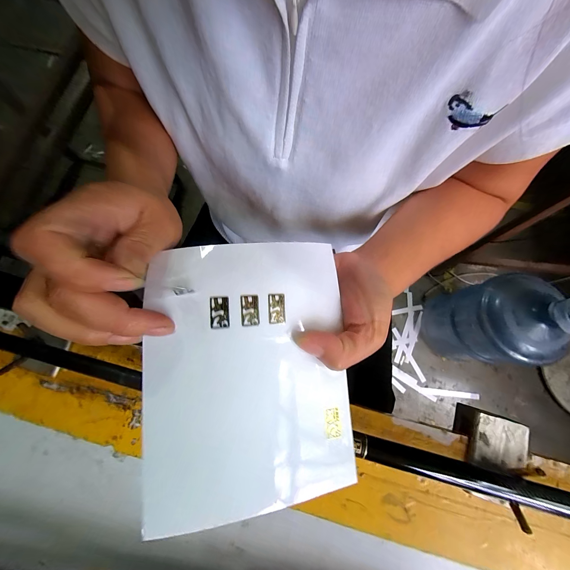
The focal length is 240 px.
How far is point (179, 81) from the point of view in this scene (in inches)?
7.91

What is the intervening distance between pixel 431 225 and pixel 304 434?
0.710 ft

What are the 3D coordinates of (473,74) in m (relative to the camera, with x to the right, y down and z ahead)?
(0.112, -0.126, 0.145)

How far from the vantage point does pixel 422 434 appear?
0.872 feet

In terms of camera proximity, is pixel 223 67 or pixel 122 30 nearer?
pixel 223 67

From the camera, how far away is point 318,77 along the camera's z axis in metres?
0.163

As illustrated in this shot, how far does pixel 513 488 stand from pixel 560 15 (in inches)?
14.35

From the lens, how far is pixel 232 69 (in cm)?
17.0

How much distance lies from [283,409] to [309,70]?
22.3 cm

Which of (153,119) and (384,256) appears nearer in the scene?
(384,256)

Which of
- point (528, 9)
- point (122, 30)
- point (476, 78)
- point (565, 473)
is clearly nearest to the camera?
point (528, 9)

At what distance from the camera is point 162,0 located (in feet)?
0.523

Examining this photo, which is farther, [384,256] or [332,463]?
[384,256]

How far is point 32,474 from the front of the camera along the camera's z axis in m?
0.265

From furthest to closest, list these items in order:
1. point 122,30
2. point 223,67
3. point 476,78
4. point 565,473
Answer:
point 565,473
point 122,30
point 223,67
point 476,78

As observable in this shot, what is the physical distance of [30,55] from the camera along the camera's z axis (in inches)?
40.64

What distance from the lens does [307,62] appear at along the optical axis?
0.512 ft

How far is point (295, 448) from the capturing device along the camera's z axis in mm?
155

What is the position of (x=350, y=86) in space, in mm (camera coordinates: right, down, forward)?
(44, -134, 164)

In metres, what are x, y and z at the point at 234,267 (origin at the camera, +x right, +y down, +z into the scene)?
(-0.034, -0.012, 0.165)

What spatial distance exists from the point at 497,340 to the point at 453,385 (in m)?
0.395

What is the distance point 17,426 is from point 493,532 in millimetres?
517

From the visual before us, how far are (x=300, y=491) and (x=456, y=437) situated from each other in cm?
21.5
